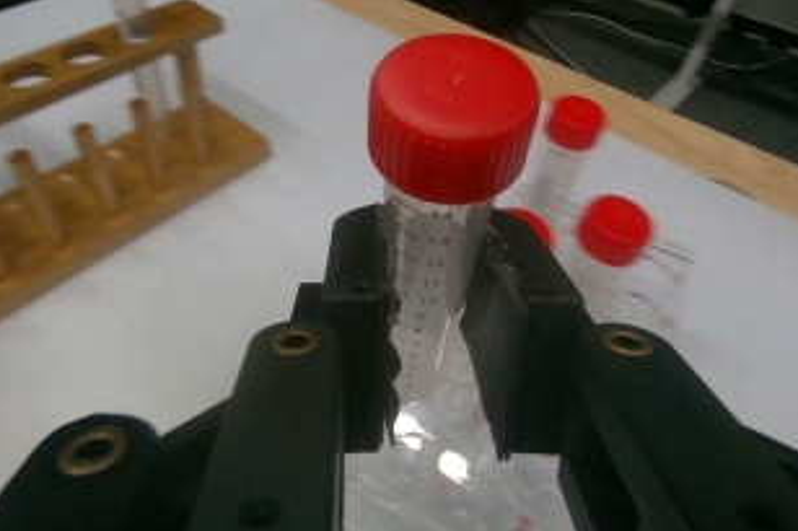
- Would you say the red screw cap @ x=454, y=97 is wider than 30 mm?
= No.
